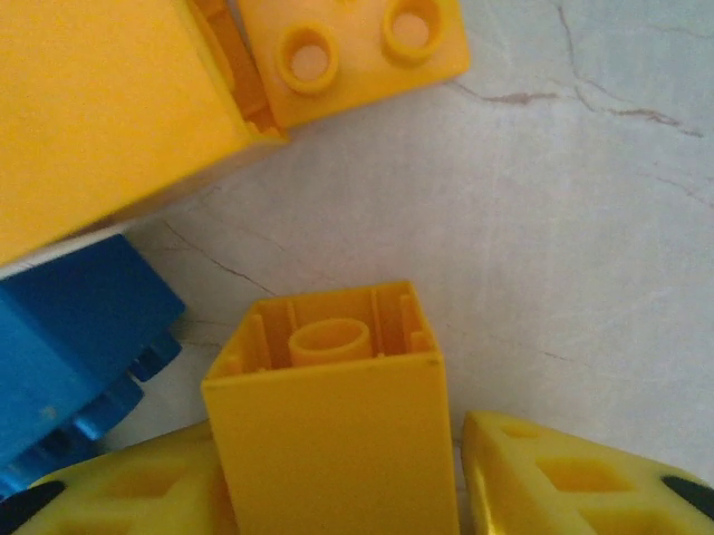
Out of point (376, 201) and the blue brick near (67, 322), which one is the farther away? Point (376, 201).
Find the distance between point (570, 207) and the camera. 3 inches.
Guess how far point (645, 128) is from the lens. 3 inches.
Tell me: point (701, 200) or point (393, 478), which is nearer the camera? Point (393, 478).
Determine whether the studded yellow brick near (346, 49) is located at a distance greater than 4 inches from the camera. (Y/N) N.
The blue brick near (67, 322) to the studded yellow brick near (346, 49), how far? 2 inches.
